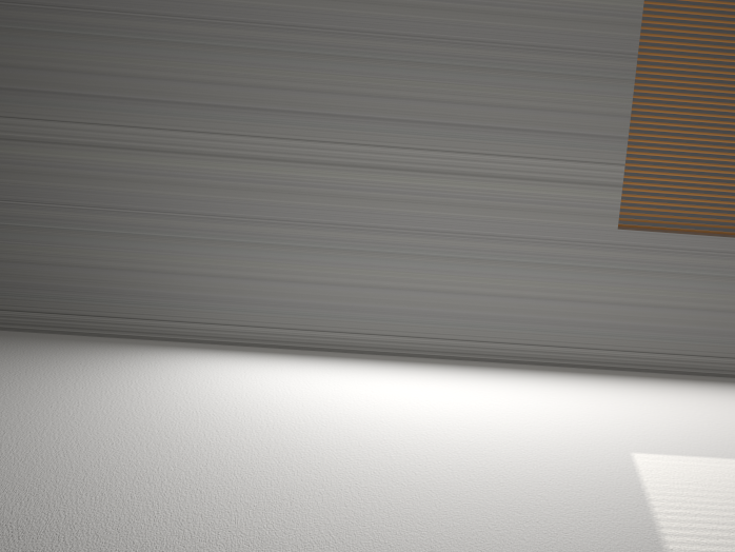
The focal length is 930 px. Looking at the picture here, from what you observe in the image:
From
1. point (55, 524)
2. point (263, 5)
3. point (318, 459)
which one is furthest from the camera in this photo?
point (263, 5)

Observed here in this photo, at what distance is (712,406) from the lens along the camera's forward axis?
4.07 m

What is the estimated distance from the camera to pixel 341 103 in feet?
13.5

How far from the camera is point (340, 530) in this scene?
256cm

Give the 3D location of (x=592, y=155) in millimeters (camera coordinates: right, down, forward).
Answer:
(1024, -554, 4298)

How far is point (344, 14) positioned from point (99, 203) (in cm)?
138

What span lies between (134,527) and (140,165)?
203cm

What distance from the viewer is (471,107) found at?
165 inches

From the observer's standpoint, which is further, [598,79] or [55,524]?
[598,79]

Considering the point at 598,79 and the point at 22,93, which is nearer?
the point at 22,93

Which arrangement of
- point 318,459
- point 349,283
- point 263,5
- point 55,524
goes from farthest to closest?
point 349,283 > point 263,5 > point 318,459 > point 55,524

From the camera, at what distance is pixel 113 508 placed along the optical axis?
2537 mm

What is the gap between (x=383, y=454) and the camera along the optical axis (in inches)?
123

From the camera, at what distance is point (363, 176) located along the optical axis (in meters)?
4.20

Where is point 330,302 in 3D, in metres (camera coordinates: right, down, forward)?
(-0.17, 0.12, 4.29)

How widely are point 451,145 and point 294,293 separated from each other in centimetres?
98

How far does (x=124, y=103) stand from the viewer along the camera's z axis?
4.02 meters

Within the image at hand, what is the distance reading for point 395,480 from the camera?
2.93 meters

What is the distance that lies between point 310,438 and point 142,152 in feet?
5.28

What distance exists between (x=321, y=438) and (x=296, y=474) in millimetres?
335

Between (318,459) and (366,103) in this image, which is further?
(366,103)

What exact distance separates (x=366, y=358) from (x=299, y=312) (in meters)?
0.37

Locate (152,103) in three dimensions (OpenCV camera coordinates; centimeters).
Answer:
(-95, -76, 403)
